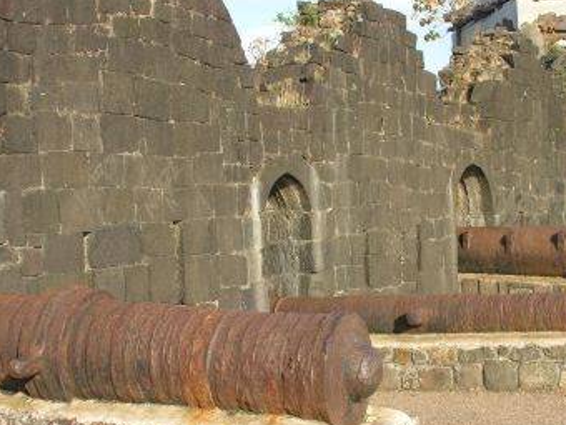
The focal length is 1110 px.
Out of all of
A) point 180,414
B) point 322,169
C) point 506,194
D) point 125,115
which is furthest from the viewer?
point 506,194

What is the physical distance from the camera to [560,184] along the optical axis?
19.8 metres

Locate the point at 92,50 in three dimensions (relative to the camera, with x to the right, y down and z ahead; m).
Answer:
(-1.54, -1.31, 9.19)

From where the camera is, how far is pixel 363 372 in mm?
4912

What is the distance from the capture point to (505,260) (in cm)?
1440

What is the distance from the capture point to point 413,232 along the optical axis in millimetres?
14498

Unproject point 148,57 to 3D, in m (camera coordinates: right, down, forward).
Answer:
(-1.16, -1.35, 9.84)

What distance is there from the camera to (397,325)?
9.54m

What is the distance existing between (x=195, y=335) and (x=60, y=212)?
3.84 meters

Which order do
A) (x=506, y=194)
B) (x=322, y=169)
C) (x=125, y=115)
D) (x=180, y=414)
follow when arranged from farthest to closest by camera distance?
(x=506, y=194), (x=322, y=169), (x=125, y=115), (x=180, y=414)

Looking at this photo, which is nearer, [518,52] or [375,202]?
[375,202]

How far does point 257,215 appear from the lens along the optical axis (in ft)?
37.4

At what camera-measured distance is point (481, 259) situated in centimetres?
1479

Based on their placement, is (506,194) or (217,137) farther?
(506,194)

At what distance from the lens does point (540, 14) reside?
27.2 metres

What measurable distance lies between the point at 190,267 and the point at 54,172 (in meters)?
1.99

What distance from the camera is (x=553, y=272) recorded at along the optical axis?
13.5 m

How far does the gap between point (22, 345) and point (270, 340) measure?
1.32 m

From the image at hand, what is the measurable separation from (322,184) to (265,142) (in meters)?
1.18

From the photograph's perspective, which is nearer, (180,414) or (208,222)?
(180,414)

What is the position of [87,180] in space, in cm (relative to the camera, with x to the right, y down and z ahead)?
(-156, -25, 900)

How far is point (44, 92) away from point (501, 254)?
7.60m

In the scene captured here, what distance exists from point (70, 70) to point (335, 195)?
15.0 feet
